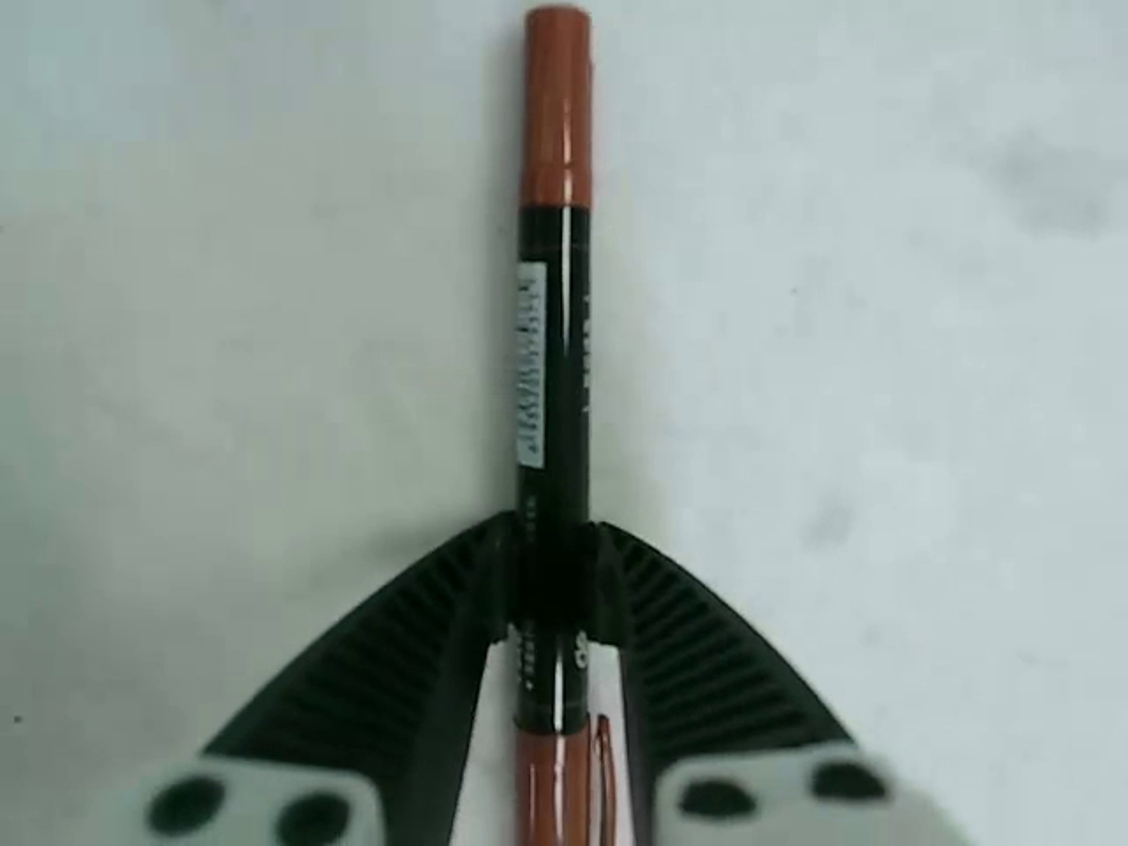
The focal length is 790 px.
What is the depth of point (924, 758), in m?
0.157
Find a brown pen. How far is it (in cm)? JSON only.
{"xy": [557, 741], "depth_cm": 13.1}
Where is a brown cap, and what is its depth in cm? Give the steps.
Location: (557, 30)
Edges: (526, 106), (591, 106)
Span in the image = 591 − 526 = 65 px
Actual span ≈ 1.1 cm
Depth = focal length × actual span / span in the image = 790 × 1.1 / 65 = 13.4 cm
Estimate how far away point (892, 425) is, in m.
0.146
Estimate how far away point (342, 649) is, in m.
0.099
